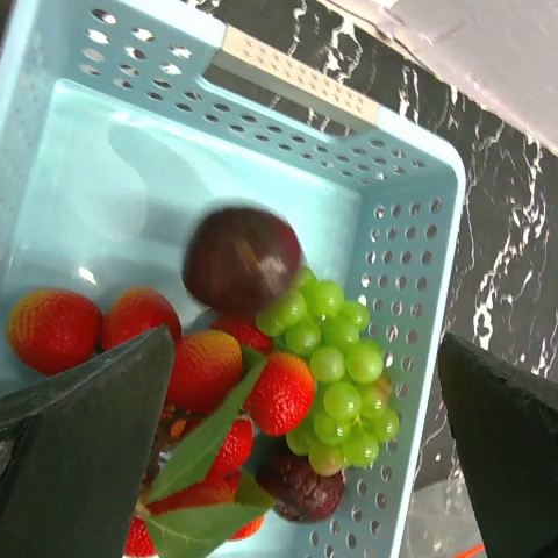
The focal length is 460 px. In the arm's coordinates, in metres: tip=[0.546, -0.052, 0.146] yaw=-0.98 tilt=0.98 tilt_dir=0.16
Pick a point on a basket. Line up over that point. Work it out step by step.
Basket: pixel (108, 144)
Going straight down, the gripper lands at: (217, 318)
Gap right in the picture: about -0.042 m
Gap up in the picture: about 0.086 m
Picture right, in the arm's axes = (cos(yaw), sin(yaw)) = (cos(-0.98), sin(-0.98)) = (0.557, -0.830)
Picture up, in the arm's axes = (-sin(yaw), cos(yaw)) = (0.830, 0.557)
Move = gap right * picture right + gap up * picture up = -0.042 * (0.557, -0.830) + 0.086 * (0.830, 0.557) = (0.048, 0.083) m
New position = tip + move = (0.546, -0.052) + (0.048, 0.083) = (0.594, 0.031) m
Distance to move = sqrt(0.048^2 + 0.083^2) = 0.096 m
Already lined up (within 0.02 m)? 0.096 >= 0.02, so no
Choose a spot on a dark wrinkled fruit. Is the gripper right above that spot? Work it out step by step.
Dark wrinkled fruit: pixel (307, 496)
Going straight down, the gripper lands at: (217, 318)
Gap right in the picture: about 0.048 m
Gap up in the picture: about -0.096 m
Picture right, in the arm's axes = (cos(yaw), sin(yaw)) = (cos(-0.98), sin(-0.98)) = (0.557, -0.830)
Picture up, in the arm's axes = (-sin(yaw), cos(yaw)) = (0.830, 0.557)
Move = gap right * picture right + gap up * picture up = 0.048 * (0.557, -0.830) + (-0.096) * (0.830, 0.557) = (-0.053, -0.093) m
New position = tip + move = (0.546, -0.052) + (-0.053, -0.093) = (0.493, -0.145) m
Distance to move = sqrt((-0.053)^2 + (-0.093)^2) = 0.107 m
Lined up (within 0.02 m)? 0.107 >= 0.02, so no
